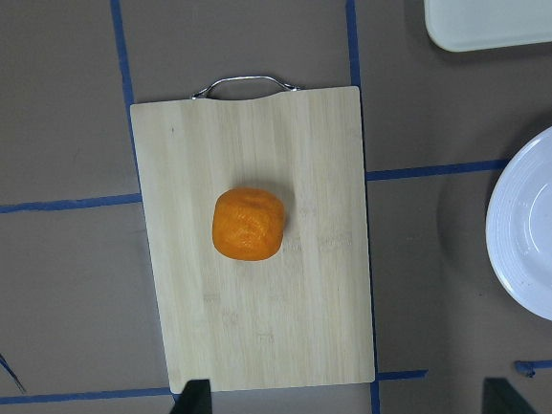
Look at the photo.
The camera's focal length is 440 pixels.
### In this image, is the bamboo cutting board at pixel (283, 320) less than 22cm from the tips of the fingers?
no

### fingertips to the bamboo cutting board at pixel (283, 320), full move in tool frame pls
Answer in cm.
In gripper coordinates, the offset from the fingertips to the bamboo cutting board at pixel (283, 320) is 4.1cm left, 8.0cm down and 33.4cm forward.

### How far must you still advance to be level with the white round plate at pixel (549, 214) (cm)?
The white round plate at pixel (549, 214) is 32.0cm ahead.

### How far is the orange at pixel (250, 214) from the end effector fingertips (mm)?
My estimate: 279mm.

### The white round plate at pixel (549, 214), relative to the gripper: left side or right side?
Going by the photo, right.

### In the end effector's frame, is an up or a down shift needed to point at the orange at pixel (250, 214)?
In the end effector's frame, the vertical direction toward the orange at pixel (250, 214) is up.

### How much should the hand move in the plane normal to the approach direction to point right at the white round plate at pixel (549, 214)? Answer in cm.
The alignment correction needed for the white round plate at pixel (549, 214) in the end effector's frame is 24.6cm right and 4.1cm up.

